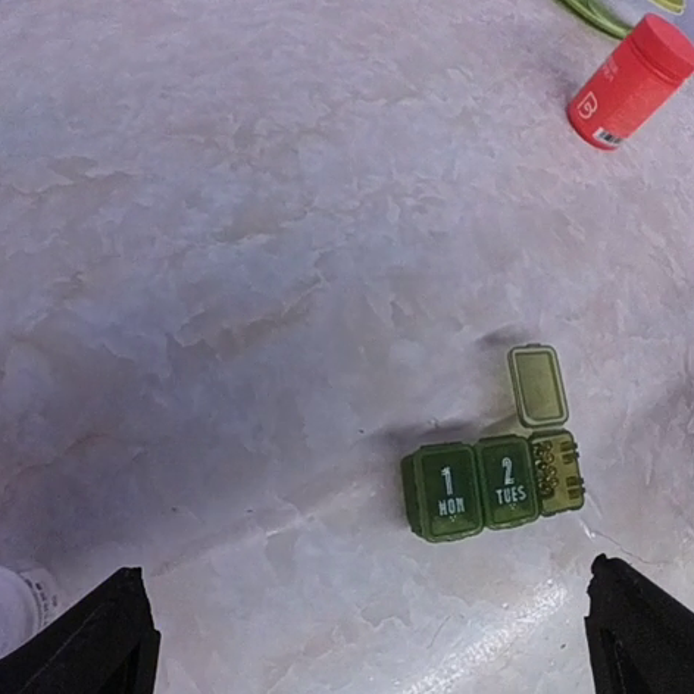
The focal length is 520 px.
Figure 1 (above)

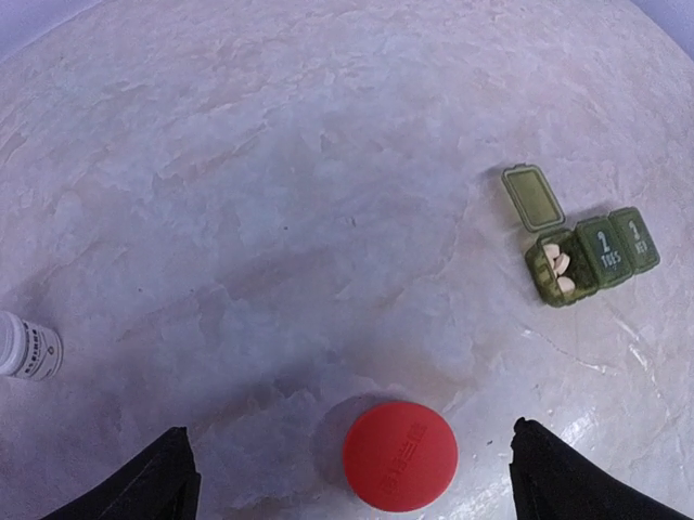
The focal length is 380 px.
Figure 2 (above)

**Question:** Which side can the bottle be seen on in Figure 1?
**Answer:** right

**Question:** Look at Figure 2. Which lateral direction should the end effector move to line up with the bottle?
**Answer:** left

